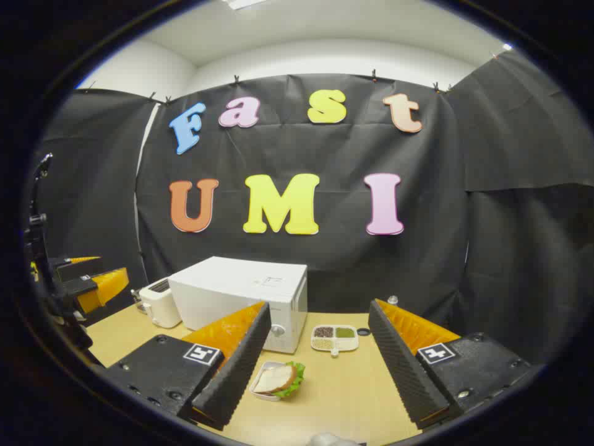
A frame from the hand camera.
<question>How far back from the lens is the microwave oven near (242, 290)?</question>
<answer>50.3 cm</answer>
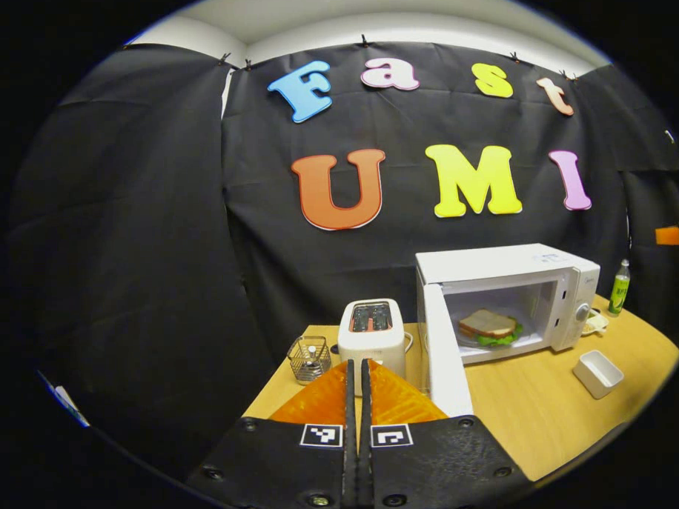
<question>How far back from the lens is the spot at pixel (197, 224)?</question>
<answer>63.1 cm</answer>
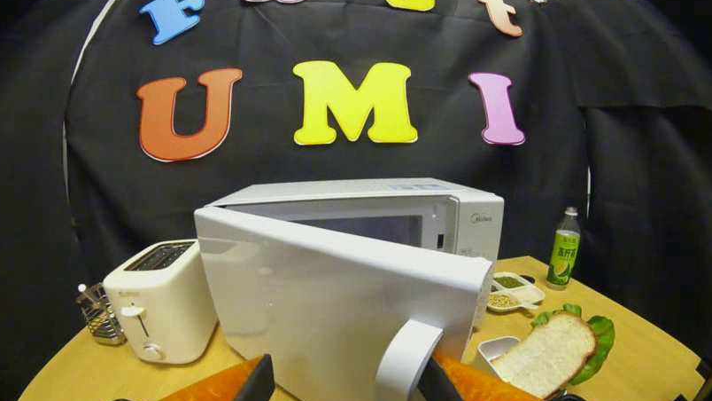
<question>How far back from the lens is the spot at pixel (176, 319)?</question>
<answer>27.7 cm</answer>
